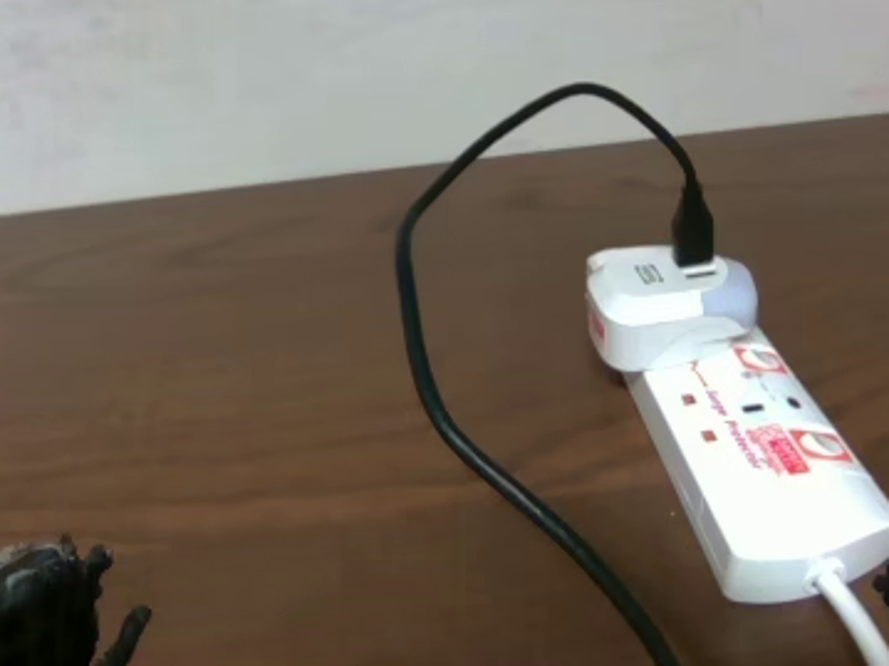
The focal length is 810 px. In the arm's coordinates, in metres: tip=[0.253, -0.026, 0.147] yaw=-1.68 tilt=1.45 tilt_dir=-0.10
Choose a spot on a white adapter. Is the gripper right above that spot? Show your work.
White adapter: pixel (669, 313)
Where the gripper would land: below the image
Offset right in the image ≈ 0.070 m
Offset up in the image ≈ 0.218 m
Image right, in the arm's axes = (cos(yaw), sin(yaw)) = (cos(-1.68), sin(-1.68)) = (-0.109, -0.994)
Image up, in the arm's axes = (-sin(yaw), cos(yaw)) = (0.994, -0.109)
Move = offset right × image right + offset up × image up = 0.070 × (-0.109, -0.994) + 0.218 × (0.994, -0.109) = (0.209, -0.093) m
Target = tip + move = (0.253, -0.026) + (0.209, -0.093) = (0.462, -0.119) m
Length of the move = √(0.209² + (-0.093)²) = 0.229 m
Lined up (within 0.02 m)? 0.229 ≥ 0.02, so no
